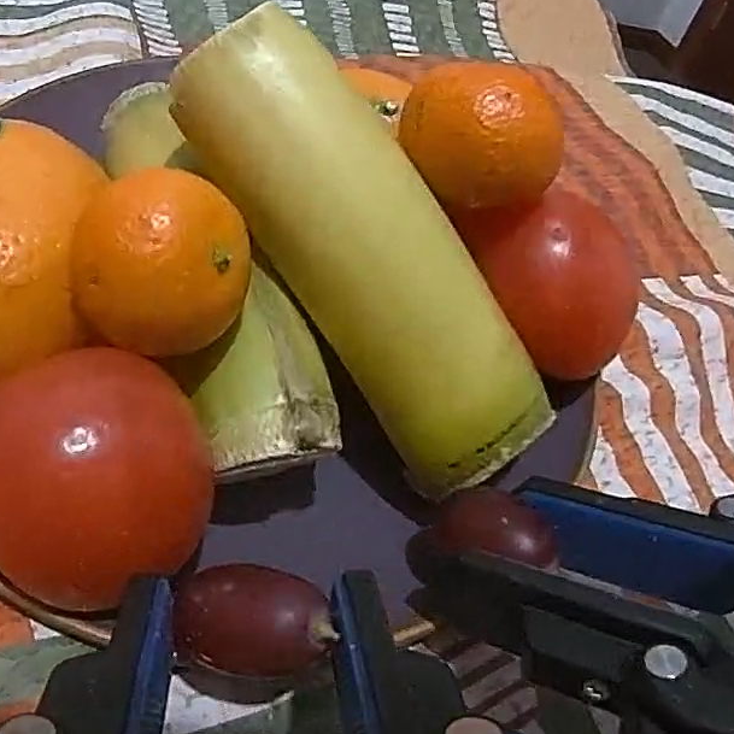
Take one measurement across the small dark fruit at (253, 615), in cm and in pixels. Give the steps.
Real size ≈ 1.9 cm
Edge pixels: (246, 676), (259, 565)
Size in the image = √((259 − 246)² + (676 − 565)²) = 112 px
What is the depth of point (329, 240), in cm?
14.0
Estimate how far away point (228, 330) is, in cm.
14.4
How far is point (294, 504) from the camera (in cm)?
16.3
